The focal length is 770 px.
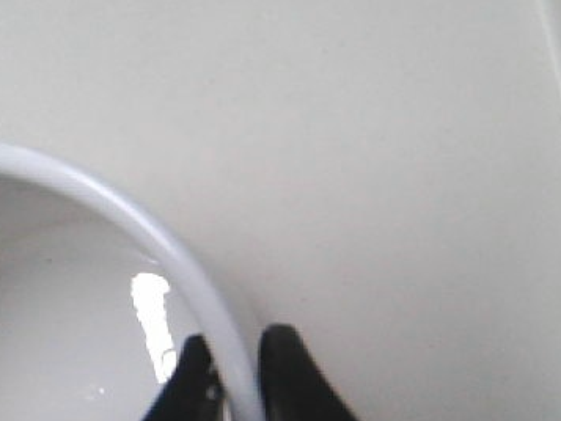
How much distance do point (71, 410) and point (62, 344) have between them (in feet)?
0.045

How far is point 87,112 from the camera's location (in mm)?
235

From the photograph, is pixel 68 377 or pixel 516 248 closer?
pixel 68 377

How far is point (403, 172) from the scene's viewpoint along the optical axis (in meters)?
0.246

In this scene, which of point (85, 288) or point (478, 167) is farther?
point (478, 167)

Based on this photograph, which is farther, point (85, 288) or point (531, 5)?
point (531, 5)

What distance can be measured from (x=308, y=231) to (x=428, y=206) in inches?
1.54

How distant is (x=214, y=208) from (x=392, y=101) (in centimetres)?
6.8

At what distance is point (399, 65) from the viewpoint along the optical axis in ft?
0.828

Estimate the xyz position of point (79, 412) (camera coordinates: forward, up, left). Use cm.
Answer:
(15.8, -4.1, 4.1)

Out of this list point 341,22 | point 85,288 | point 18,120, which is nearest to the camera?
point 85,288

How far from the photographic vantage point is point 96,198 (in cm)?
10.7

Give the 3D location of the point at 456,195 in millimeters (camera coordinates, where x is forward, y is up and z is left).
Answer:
(247, 5, -56)

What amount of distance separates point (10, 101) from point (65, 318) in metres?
0.102

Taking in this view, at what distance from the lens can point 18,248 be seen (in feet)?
0.497

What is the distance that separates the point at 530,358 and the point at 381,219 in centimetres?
6.1

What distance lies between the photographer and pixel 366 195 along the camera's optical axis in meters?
0.243

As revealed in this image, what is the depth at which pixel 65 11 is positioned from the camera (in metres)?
0.240

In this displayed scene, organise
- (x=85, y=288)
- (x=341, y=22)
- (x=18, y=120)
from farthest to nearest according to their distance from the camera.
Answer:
1. (x=341, y=22)
2. (x=18, y=120)
3. (x=85, y=288)

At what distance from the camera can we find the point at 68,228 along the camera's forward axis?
0.493 feet

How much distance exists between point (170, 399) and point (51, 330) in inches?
2.84

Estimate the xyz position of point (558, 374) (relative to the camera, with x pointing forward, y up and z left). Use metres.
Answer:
(0.241, -0.049, -0.084)

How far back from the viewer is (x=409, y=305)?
0.238m
